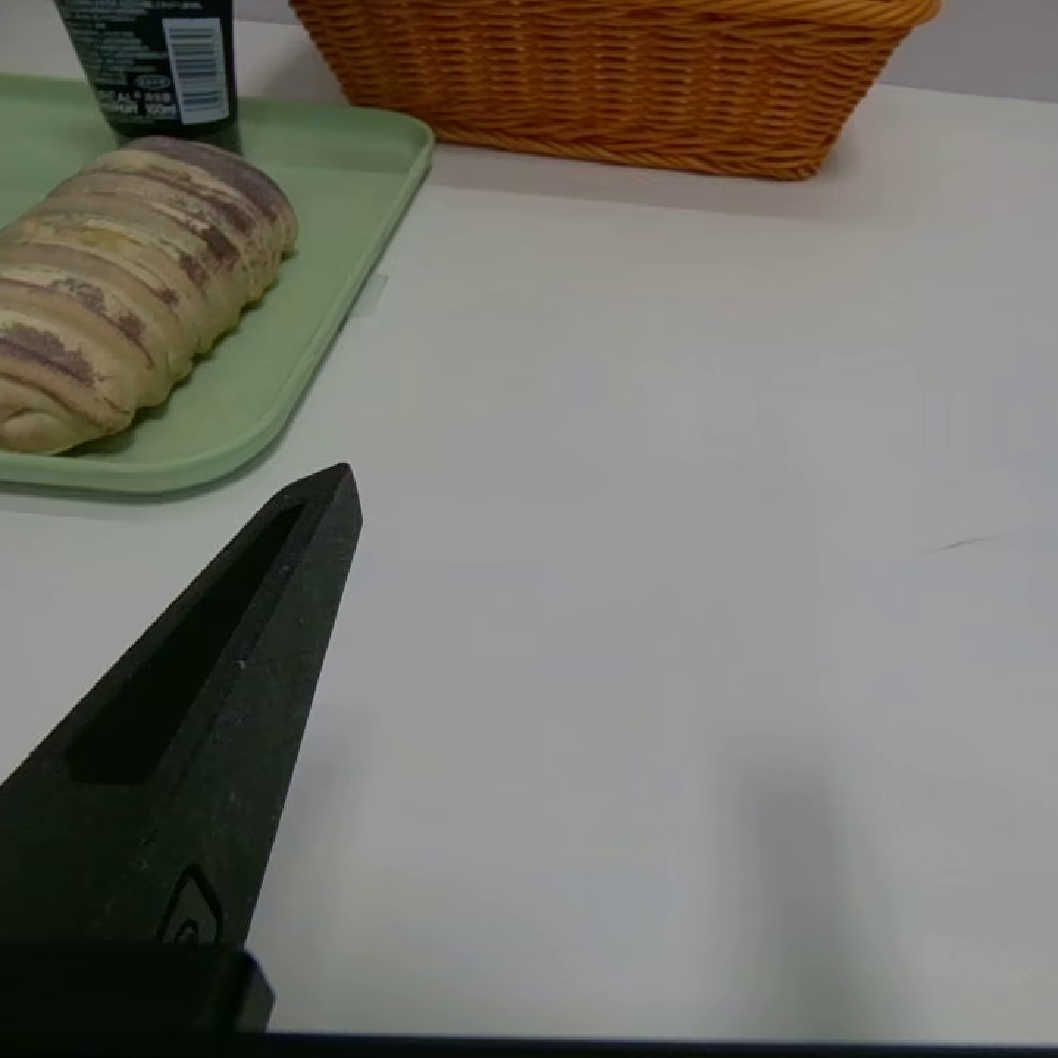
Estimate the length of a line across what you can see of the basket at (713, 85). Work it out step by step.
Real size: about 23.9 cm
Opposite edges: (344, 89), (867, 89)
Size in the image = 867 - 344 = 523 px
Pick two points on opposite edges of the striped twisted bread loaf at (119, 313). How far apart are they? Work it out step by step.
Real size: about 6.8 cm
Opposite edges: (28, 212), (178, 379)
Size in the image = sqrt((178 - 28)^2 + (379 - 212)^2) = 224 px
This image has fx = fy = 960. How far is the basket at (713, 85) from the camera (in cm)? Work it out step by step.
Depth = focal length * real size / size in the image = 960 * 23.9 / 523 = 43.9 cm
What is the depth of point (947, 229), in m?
0.429
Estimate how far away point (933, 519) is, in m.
0.283
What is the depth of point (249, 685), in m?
0.086
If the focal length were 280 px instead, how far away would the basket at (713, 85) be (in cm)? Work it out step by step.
Depth = focal length * real size / size in the image = 280 * 23.9 / 523 = 12.8 cm
